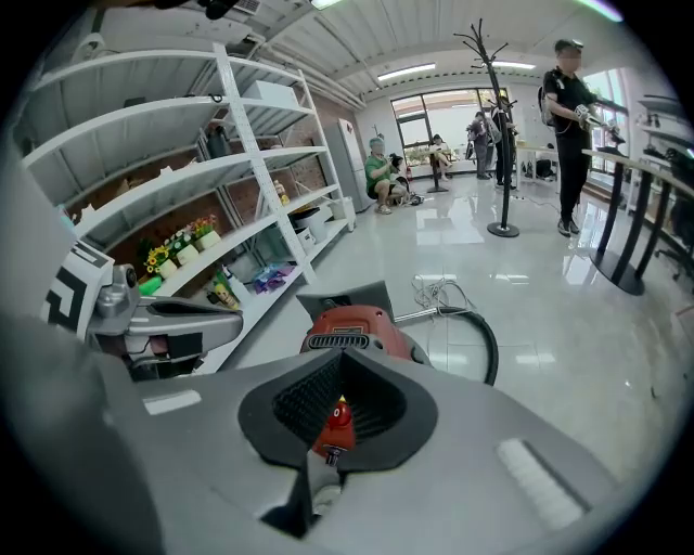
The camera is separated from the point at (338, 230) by 168 cm.
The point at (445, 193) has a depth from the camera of 238 cm.
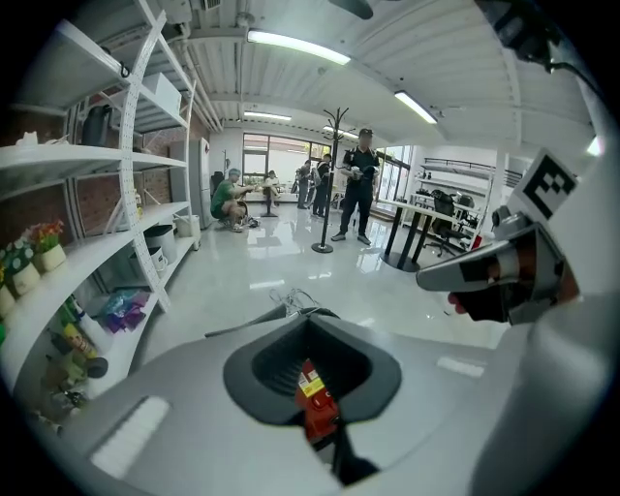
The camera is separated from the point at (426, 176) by 302 cm.
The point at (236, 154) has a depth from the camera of 395 cm.
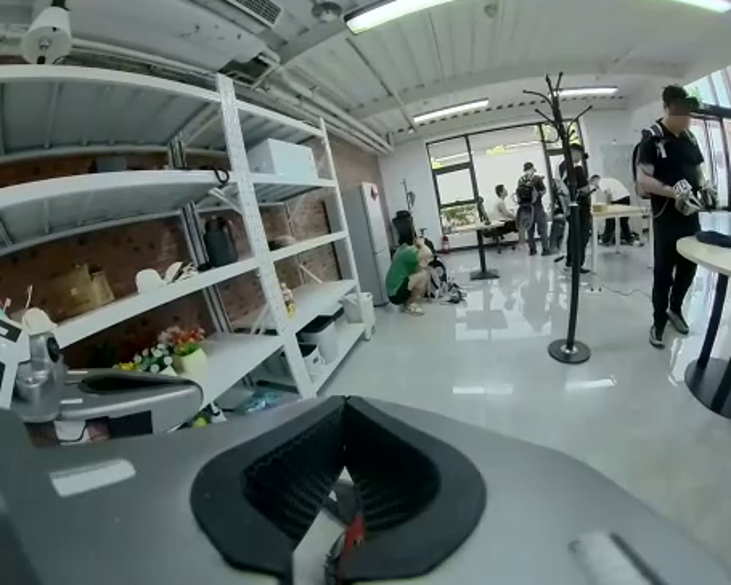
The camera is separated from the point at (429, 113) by 314 cm.
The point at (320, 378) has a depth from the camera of 145 cm.
